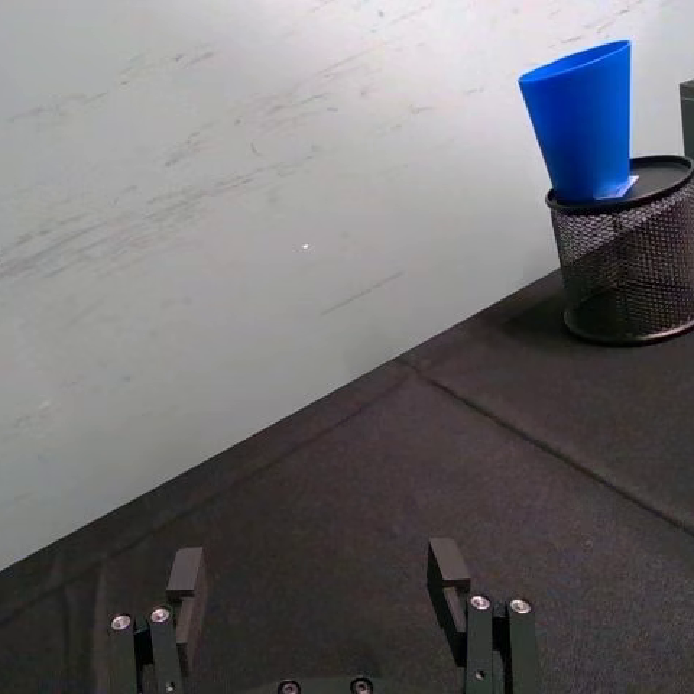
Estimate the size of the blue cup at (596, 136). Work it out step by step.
Real size ≈ 9.7 cm
Opposite edges: (572, 55), (615, 195)
Size in pixels = √((615 - 572)² + (195 - 55)²) = 146 px
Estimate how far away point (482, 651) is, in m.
0.132
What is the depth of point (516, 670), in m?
0.128
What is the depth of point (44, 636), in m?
0.333
